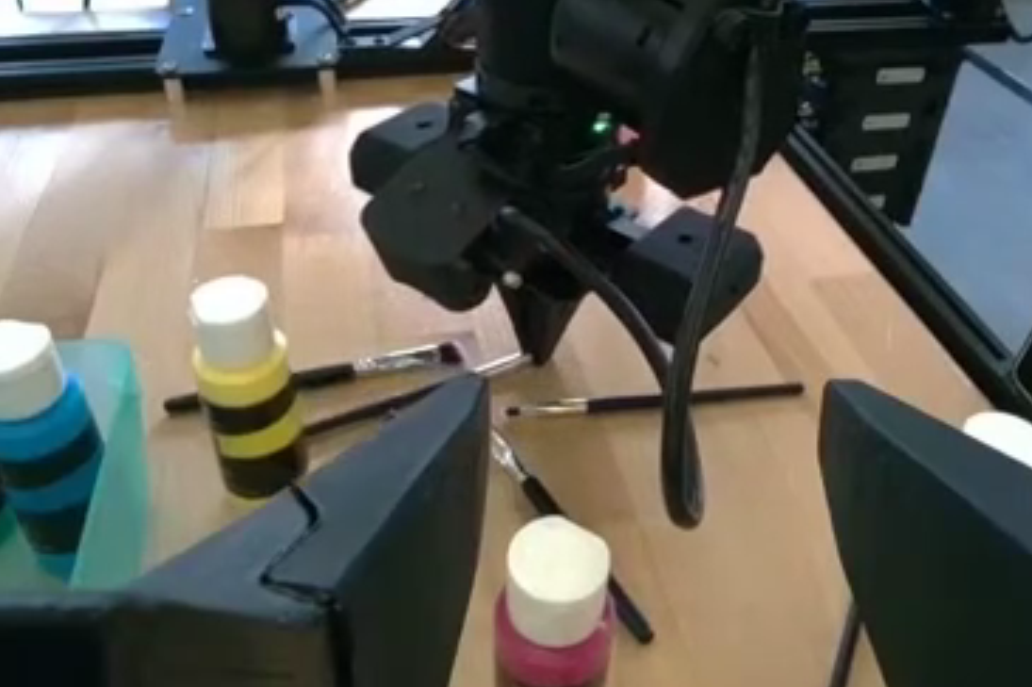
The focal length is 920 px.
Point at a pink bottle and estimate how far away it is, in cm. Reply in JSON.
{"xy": [555, 600], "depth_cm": 22.9}
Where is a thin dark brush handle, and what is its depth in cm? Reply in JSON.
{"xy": [631, 617], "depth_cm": 33.1}
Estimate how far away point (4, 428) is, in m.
0.29
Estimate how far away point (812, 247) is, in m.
0.54
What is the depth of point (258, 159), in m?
0.59
